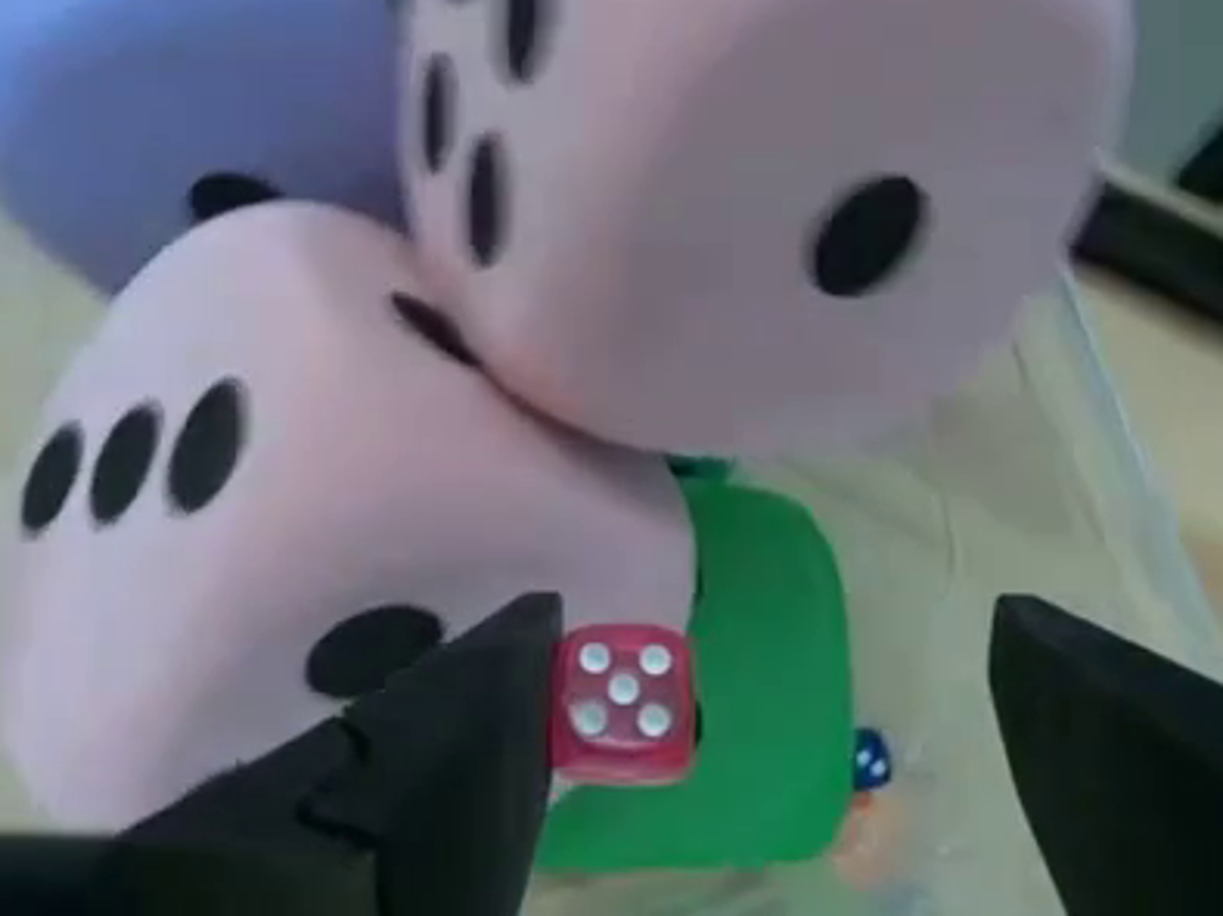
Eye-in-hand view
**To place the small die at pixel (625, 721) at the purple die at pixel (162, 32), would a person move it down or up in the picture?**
Up

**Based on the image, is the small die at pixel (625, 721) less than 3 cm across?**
Yes

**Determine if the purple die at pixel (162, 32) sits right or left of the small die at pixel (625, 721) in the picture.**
Left

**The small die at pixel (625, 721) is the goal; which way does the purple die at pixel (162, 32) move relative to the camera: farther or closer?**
Closer

